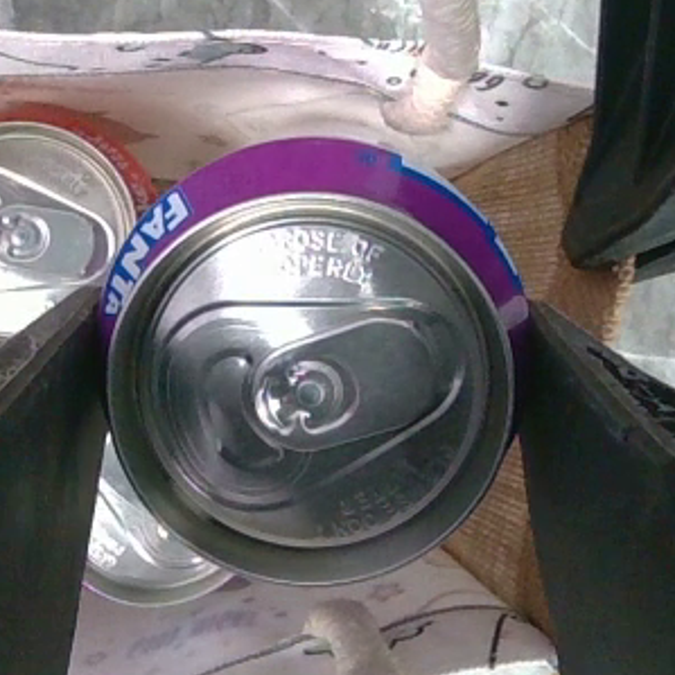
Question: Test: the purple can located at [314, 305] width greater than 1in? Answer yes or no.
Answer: yes

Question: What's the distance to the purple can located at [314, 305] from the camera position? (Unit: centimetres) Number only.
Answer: 11.6

